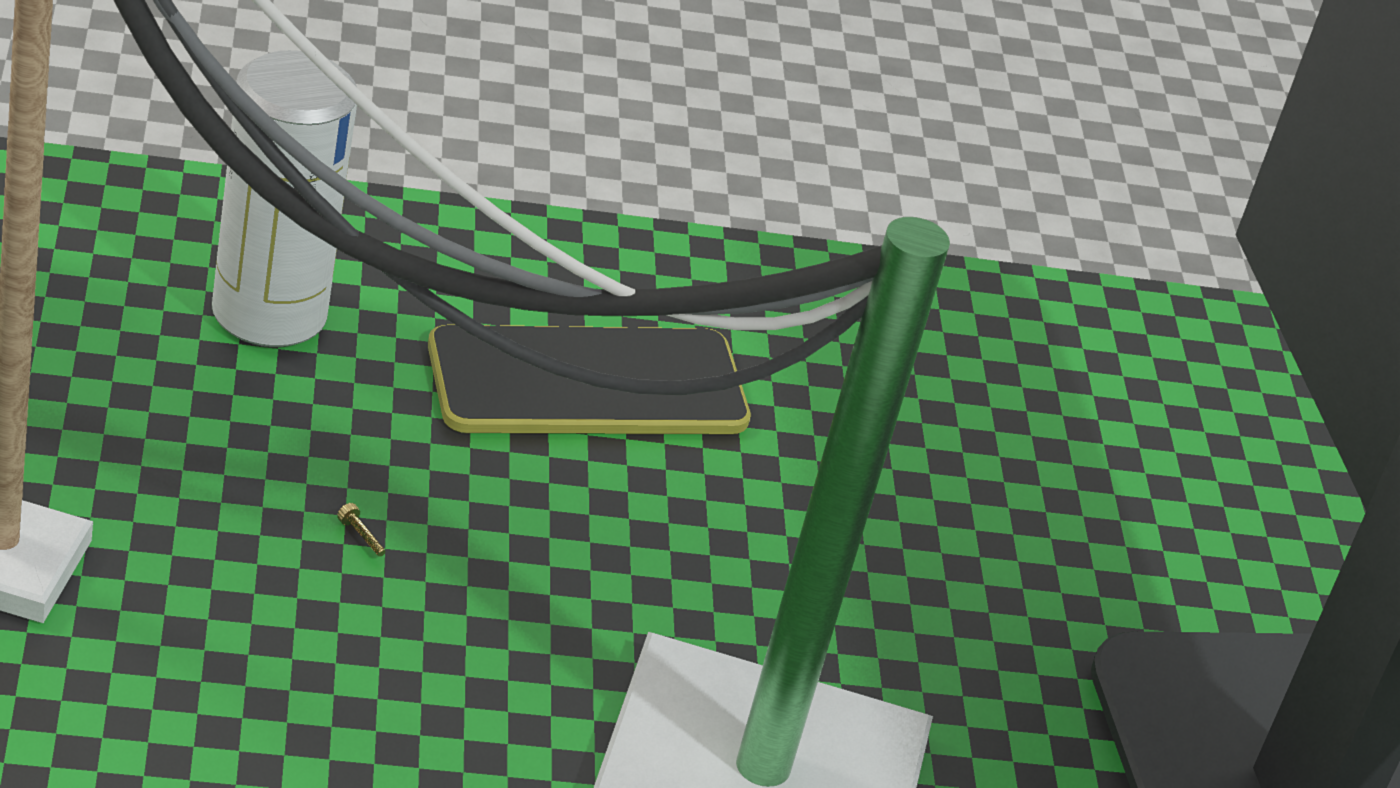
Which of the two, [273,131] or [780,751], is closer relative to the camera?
[273,131]

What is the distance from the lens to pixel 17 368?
1195mm

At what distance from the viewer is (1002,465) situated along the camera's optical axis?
4.727ft

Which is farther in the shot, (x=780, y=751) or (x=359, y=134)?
(x=359, y=134)

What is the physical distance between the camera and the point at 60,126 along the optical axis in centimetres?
274.5

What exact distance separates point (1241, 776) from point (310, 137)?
483 mm

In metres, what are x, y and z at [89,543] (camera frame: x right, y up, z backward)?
(-0.256, -0.063, -1.286)

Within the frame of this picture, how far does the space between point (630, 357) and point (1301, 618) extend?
331 millimetres

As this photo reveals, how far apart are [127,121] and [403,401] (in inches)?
56.96

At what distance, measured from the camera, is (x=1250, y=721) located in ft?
4.345

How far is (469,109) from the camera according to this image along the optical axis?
288.2cm

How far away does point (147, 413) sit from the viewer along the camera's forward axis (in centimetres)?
135.8

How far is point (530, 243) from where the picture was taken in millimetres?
1107

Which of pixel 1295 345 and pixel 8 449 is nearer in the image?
pixel 8 449

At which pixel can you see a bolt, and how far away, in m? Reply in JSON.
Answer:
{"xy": [351, 518], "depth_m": 1.322}

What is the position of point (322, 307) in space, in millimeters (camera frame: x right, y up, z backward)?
(-173, 40, -1406)

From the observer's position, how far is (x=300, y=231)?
1.362 metres

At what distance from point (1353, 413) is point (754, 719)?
0.286 m
